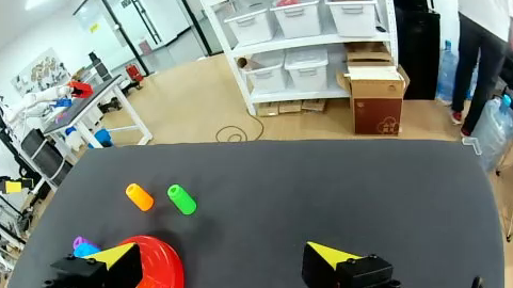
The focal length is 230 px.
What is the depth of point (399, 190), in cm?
26.1
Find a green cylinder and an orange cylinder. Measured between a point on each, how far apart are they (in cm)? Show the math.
Green cylinder: at (176, 193), depth: about 35.8 cm
Orange cylinder: at (137, 193), depth: about 40.6 cm
Difference in the image plane: about 9.1 cm
Depth difference = 40.6 - 35.8 = 4.8 cm
Total distance = sqrt(difference in the image plane^2 + depth difference^2) = sqrt(9.1^2 + 4.8^2) = 10.3 cm
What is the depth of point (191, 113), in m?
2.281
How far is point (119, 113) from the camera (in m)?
3.267
